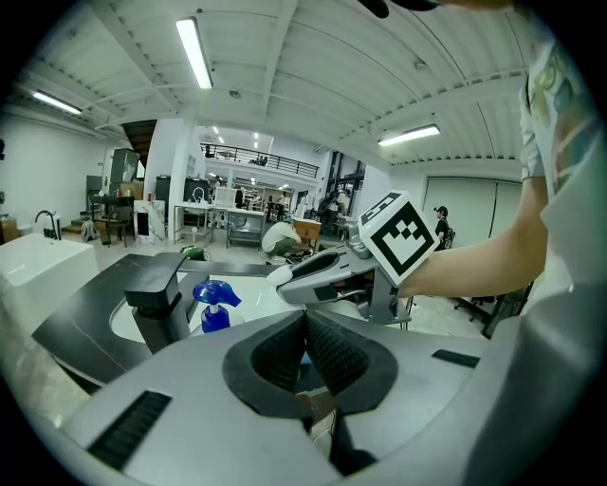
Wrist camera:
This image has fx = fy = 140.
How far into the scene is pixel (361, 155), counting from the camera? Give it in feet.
The camera is 11.9 feet from pixel (361, 155).

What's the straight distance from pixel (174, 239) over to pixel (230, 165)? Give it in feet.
Best guess: 11.2 feet.

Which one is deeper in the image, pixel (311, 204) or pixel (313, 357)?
Probably pixel (311, 204).

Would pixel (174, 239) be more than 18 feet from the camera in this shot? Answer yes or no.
No.

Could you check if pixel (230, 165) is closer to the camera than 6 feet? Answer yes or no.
No.

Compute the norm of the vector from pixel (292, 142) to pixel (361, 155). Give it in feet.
Around 8.6 feet, point to point.

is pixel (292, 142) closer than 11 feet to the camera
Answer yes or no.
No.

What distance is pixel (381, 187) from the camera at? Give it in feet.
Its depth is about 14.4 feet.

